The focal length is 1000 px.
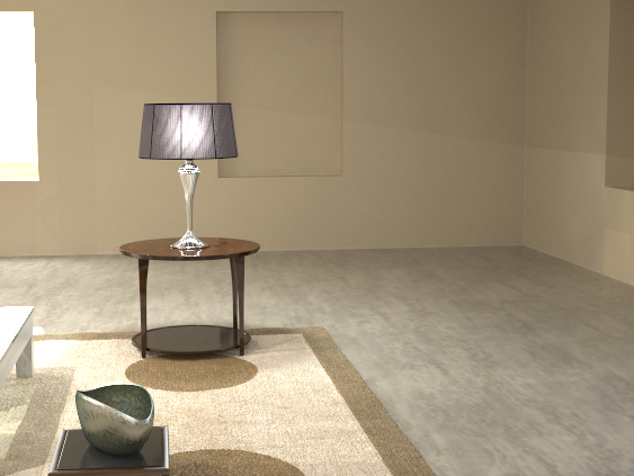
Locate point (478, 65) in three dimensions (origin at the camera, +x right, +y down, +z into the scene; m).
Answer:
(1.32, -1.42, 8.30)

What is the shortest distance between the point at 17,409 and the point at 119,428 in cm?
120

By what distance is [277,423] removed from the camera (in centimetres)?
366

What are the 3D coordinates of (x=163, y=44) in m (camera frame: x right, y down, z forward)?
(-1.22, -1.55, 7.87)

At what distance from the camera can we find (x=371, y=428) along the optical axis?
3.64 m

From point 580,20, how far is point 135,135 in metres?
3.48

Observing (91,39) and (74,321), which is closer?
(74,321)

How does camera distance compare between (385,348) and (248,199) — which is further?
(248,199)

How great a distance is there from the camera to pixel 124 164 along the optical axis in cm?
794

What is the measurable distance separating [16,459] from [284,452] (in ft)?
2.92

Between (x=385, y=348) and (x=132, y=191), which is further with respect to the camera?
(x=132, y=191)

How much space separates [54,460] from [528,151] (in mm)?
6257

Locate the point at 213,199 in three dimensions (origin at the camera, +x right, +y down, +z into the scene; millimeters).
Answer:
(-846, -313, 8091)

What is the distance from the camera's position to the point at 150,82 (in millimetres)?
7894

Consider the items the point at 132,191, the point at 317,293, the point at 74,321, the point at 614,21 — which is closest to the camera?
the point at 74,321

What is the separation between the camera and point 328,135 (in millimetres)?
8323

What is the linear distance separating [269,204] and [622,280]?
282cm

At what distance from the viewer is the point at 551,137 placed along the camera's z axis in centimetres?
792

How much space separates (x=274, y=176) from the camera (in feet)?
27.1

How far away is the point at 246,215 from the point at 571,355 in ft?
12.7

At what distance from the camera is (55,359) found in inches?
179

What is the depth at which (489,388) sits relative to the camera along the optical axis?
4.20 meters

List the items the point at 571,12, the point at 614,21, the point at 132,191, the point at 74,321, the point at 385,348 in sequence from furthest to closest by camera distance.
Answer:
the point at 132,191 → the point at 571,12 → the point at 614,21 → the point at 74,321 → the point at 385,348
